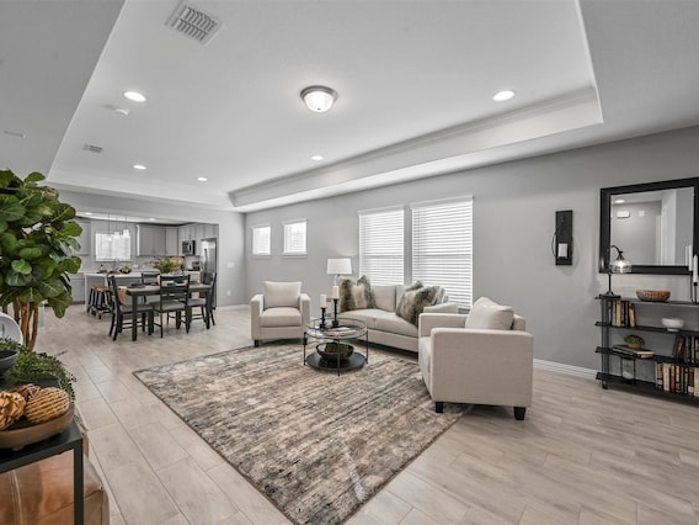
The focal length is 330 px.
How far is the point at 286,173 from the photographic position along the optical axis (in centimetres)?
573

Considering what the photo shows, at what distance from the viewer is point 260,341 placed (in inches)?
187

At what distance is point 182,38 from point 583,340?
470cm

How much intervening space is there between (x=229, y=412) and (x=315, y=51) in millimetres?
2883

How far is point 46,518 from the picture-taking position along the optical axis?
0.96 metres

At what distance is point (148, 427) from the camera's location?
2412 mm

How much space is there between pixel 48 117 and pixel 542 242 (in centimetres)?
513

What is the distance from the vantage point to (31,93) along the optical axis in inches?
88.6

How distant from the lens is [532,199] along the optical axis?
4058 millimetres

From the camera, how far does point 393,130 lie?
12.7ft

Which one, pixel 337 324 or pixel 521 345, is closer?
pixel 521 345

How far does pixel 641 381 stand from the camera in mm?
3357

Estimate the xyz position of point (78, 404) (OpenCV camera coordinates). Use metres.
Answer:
(-2.37, 1.24, 2.74)

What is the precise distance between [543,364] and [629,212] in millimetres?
1885

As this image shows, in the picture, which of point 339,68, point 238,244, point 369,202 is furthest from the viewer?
point 238,244

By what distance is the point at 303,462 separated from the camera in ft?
6.63

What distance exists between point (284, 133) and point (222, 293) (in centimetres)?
534

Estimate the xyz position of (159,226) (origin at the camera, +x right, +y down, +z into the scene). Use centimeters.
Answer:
(-610, -116, 1016)

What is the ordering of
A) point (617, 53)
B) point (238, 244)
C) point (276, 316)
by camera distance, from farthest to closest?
point (238, 244) > point (276, 316) > point (617, 53)

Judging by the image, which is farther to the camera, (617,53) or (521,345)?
(521,345)

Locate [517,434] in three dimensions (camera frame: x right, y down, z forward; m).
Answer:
(1.23, 1.26, 2.44)

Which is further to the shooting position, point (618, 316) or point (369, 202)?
point (369, 202)

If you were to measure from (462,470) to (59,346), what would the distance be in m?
5.43
